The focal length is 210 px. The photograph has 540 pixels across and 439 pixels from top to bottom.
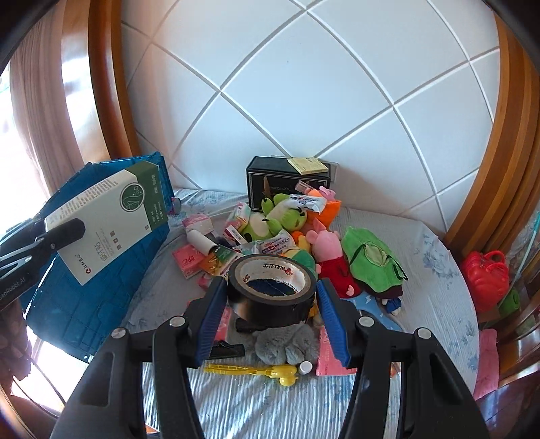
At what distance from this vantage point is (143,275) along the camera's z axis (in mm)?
558

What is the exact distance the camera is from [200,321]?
7.7 centimetres

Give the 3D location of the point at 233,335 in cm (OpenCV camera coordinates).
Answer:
(-8.7, 25.8, 44.9)

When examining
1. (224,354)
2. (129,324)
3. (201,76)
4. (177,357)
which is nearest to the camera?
(177,357)

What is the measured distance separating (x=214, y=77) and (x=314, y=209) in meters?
0.579

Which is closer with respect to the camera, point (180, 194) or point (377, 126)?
point (377, 126)

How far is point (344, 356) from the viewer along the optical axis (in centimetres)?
6.4

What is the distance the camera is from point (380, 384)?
42 millimetres

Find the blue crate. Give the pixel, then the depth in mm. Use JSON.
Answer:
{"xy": [101, 304], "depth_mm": 327}

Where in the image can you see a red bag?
(486, 274)

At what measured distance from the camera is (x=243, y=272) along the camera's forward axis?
0.128 meters

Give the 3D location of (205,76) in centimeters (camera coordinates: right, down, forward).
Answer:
(-22.9, -54.6, 57.2)

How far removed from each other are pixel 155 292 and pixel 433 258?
37.58 inches

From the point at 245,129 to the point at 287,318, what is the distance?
0.731m

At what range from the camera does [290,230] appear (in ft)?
1.857

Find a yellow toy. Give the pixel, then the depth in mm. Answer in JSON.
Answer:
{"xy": [257, 370], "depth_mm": 362}

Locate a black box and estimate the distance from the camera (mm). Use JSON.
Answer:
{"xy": [280, 182], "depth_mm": 671}

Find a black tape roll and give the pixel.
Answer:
(272,290)

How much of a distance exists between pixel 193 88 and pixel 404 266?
983 millimetres

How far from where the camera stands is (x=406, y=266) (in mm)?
580

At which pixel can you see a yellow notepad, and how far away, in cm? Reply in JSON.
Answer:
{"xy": [307, 165], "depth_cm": 65.9}

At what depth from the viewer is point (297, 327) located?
0.405 m

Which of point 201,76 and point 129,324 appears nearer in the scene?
point 129,324
